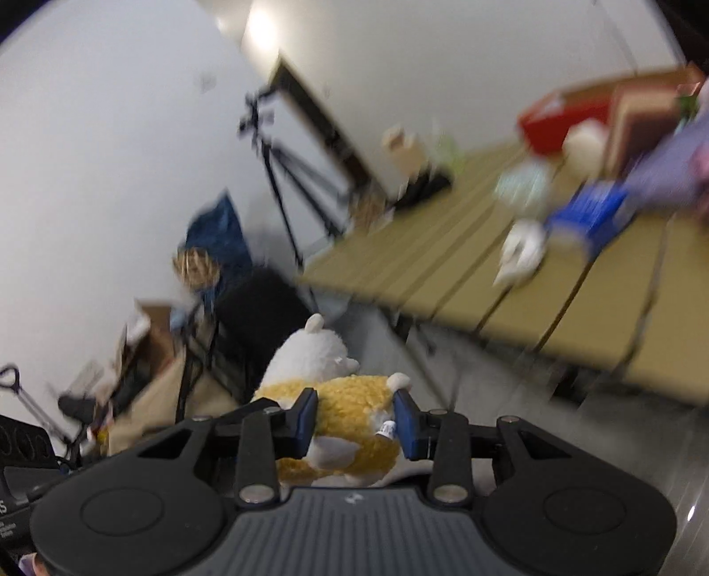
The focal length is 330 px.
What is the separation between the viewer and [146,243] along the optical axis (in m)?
1.152

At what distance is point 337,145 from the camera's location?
348.3 cm

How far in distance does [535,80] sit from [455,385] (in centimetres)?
158.7

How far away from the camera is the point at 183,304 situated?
1.260 metres

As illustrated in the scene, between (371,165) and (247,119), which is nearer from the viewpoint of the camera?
(247,119)

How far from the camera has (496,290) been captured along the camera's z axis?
0.247 meters

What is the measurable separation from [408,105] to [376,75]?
1.182 feet

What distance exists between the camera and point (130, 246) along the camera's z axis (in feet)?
3.686

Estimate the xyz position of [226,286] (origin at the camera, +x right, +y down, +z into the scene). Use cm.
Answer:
(-46.1, -11.9, 111.5)

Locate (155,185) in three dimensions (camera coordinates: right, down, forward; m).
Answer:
(-0.843, -0.563, 1.123)

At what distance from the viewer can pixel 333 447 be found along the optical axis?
0.141 metres

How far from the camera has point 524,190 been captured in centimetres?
25.1

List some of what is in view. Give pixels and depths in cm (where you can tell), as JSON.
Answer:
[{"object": "like plush alpaca", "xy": [349, 410]}, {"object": "tripod", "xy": [274, 181], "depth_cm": 110.8}, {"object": "dark bin", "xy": [261, 318], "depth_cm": 102.8}]

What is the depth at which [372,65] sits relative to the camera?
6.368 feet

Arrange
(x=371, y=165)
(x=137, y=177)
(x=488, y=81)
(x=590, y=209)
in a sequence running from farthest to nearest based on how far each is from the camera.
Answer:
(x=371, y=165)
(x=488, y=81)
(x=137, y=177)
(x=590, y=209)

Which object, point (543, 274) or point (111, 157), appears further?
point (111, 157)

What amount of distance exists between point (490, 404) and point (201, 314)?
1.015m

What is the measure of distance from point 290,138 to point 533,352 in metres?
1.474
